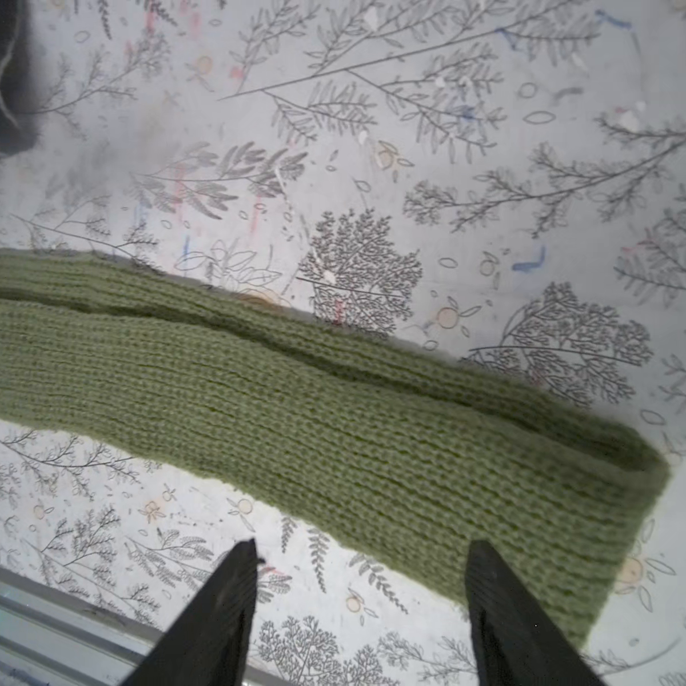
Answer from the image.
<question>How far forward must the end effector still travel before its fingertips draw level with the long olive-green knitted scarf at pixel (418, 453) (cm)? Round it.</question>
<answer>About 7 centimetres.</answer>
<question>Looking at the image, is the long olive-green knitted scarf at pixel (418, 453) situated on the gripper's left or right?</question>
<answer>Right.</answer>
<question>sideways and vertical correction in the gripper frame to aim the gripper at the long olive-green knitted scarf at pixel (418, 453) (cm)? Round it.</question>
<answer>Right: 2 centimetres; down: 3 centimetres.</answer>
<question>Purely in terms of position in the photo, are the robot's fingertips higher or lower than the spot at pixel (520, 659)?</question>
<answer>Higher.</answer>
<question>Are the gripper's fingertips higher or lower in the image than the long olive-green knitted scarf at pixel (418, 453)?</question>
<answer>Lower.</answer>
